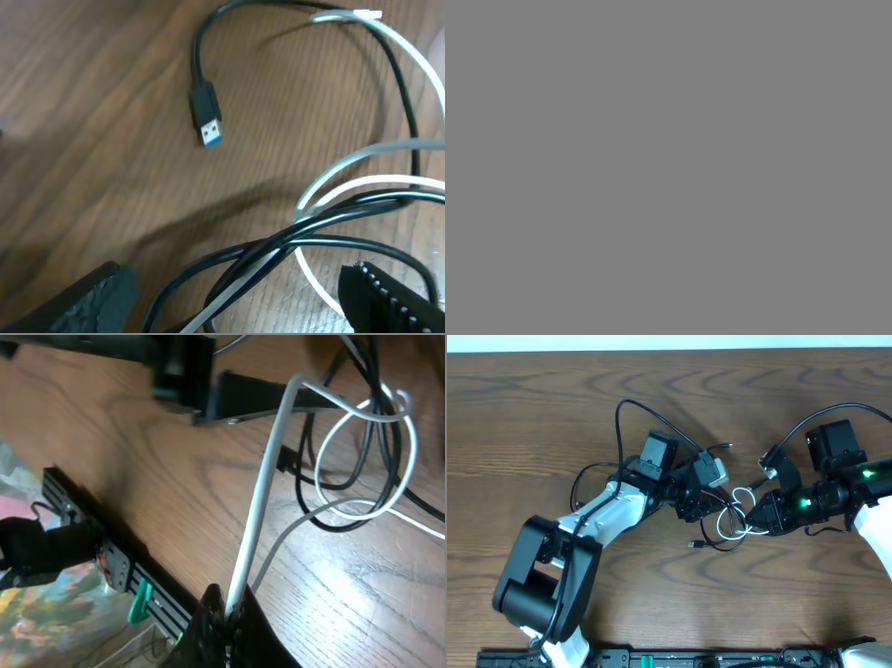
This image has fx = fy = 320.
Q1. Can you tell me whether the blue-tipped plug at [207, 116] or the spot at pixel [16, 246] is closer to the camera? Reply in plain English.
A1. Looks like the spot at pixel [16, 246].

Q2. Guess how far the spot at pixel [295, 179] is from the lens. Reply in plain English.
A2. Roughly 0.185 m from the viewpoint.

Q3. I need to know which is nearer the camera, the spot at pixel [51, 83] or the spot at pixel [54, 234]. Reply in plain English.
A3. Looks like the spot at pixel [54, 234].

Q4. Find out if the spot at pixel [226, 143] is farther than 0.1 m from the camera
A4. yes

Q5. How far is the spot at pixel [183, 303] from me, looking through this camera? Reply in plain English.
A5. Depth: 0.155 m.

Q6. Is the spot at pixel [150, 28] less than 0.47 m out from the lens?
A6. yes

